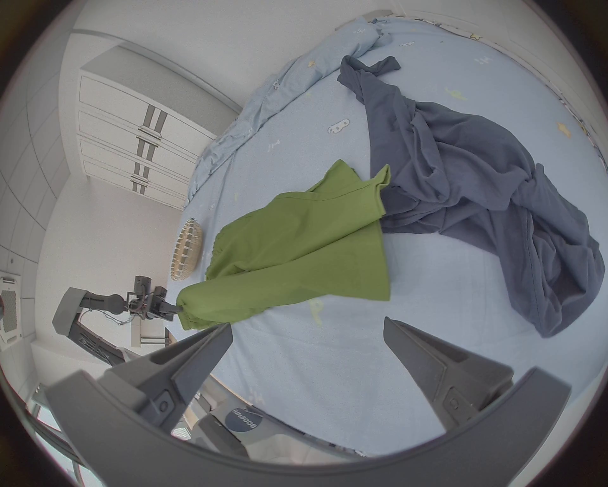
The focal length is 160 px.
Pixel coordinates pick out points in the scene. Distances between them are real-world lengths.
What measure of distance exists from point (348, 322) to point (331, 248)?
0.099 meters

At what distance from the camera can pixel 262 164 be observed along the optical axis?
0.461 meters

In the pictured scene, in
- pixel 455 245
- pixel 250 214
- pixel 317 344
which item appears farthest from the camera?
pixel 250 214

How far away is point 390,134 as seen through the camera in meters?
0.192

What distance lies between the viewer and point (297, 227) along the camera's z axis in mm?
261

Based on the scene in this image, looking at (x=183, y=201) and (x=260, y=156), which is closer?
(x=260, y=156)

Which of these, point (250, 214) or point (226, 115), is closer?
point (250, 214)

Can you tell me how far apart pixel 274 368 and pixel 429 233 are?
311 mm

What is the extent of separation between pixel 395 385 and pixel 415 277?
0.127 metres

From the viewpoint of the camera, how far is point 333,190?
0.840 feet

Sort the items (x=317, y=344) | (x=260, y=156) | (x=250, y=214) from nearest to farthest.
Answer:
(x=317, y=344)
(x=250, y=214)
(x=260, y=156)

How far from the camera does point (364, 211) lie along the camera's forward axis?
0.164 metres

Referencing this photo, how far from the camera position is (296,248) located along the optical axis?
24.4 cm

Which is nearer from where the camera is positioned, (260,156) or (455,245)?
(455,245)

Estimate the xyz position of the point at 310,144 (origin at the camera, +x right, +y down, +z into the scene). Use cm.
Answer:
(1.7, -23.0, 34.3)

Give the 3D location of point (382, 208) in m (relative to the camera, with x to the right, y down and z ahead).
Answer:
(0.078, -0.035, 0.150)

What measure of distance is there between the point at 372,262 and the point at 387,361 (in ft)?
0.390

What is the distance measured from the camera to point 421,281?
155mm

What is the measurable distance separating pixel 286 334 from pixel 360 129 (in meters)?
0.389

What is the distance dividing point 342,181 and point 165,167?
1.979 m

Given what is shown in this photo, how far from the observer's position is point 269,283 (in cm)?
22.0

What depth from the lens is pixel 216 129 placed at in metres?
1.117

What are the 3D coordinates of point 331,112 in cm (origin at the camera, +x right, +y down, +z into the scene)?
(6.8, -32.1, 33.3)
